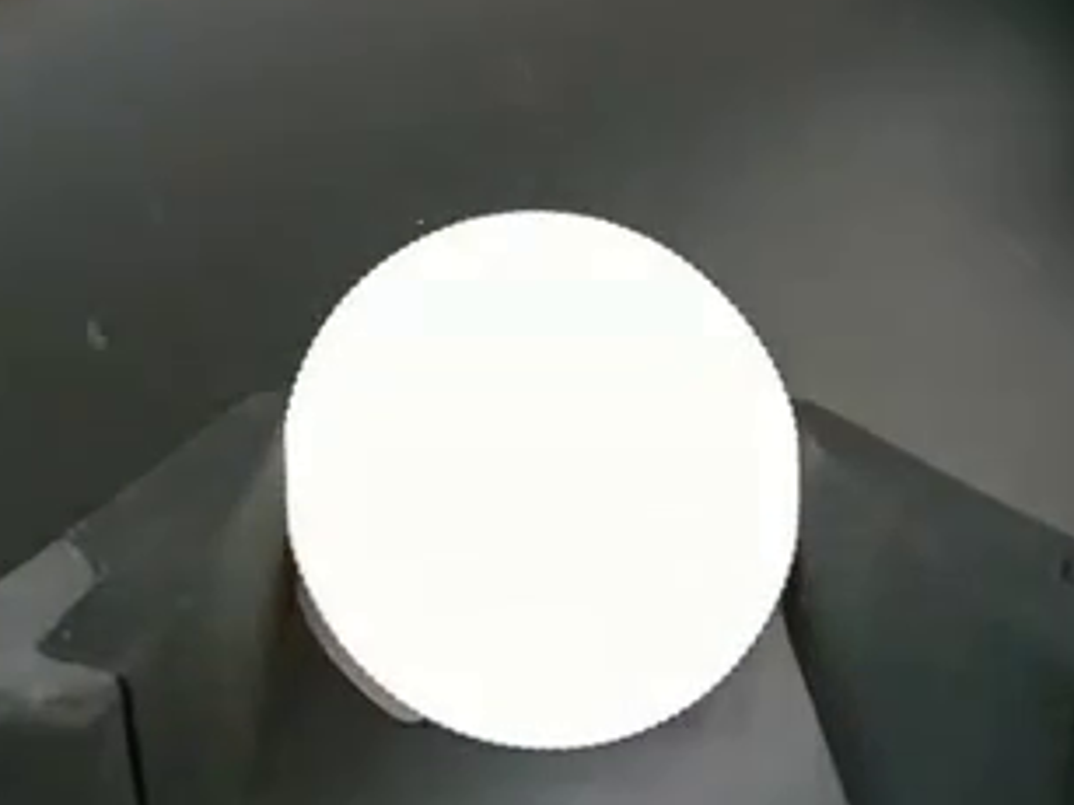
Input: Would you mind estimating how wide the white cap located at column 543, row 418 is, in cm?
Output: ~4.1 cm
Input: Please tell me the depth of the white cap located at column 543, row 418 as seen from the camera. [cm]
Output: ~9.3 cm
